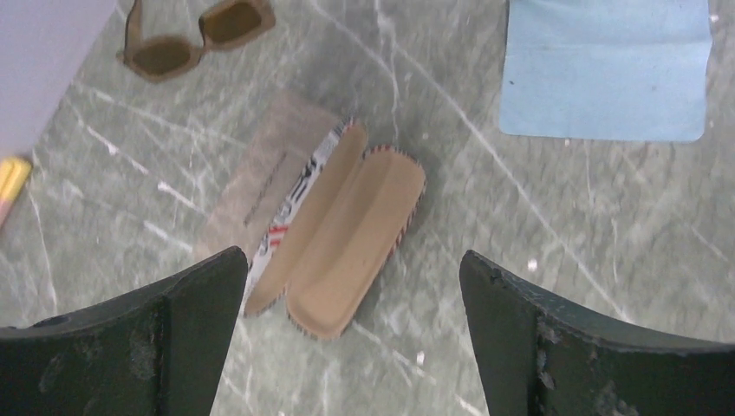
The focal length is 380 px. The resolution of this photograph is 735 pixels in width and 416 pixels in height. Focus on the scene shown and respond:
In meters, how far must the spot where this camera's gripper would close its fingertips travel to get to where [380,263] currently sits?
0.147

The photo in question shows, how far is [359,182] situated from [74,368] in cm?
25.7

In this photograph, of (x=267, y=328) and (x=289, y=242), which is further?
(x=267, y=328)

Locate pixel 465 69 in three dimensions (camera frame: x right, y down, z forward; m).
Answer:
(0.082, -0.116, 0.308)

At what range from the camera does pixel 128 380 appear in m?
0.076

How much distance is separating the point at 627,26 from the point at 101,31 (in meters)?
0.496

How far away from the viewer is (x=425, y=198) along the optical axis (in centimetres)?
30.5

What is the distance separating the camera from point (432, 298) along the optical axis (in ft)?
0.974

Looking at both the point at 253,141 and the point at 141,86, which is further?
the point at 141,86

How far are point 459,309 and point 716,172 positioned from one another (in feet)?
0.677

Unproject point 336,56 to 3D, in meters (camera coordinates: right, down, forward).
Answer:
(-0.027, -0.137, 0.333)

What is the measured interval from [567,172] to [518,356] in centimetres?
23.4

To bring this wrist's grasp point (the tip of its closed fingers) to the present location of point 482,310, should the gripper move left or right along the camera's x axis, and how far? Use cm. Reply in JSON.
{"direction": "right", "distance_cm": 4.3}

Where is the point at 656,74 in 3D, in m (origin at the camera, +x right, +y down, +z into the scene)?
(0.217, -0.101, 0.276)

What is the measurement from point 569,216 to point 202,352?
26.7 cm

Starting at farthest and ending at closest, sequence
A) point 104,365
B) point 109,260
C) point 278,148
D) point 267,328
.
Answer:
point 109,260, point 267,328, point 278,148, point 104,365

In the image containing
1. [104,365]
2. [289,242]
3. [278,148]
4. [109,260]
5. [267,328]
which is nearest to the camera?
[104,365]

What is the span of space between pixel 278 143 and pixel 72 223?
0.827 feet

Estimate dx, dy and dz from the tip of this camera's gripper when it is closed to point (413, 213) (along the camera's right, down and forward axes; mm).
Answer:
(42, -15, 137)

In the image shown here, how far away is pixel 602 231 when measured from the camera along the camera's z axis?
0.902 ft

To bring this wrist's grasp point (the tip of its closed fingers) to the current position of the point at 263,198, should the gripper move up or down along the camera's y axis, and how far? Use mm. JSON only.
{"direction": "up", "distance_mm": 27}

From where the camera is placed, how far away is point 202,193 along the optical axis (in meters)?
0.349

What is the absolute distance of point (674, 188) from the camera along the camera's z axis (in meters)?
0.267

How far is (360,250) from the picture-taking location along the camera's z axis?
30.9 cm

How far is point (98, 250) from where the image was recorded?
36.8 cm

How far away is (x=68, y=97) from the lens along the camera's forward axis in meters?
0.394

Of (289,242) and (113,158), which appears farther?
(113,158)
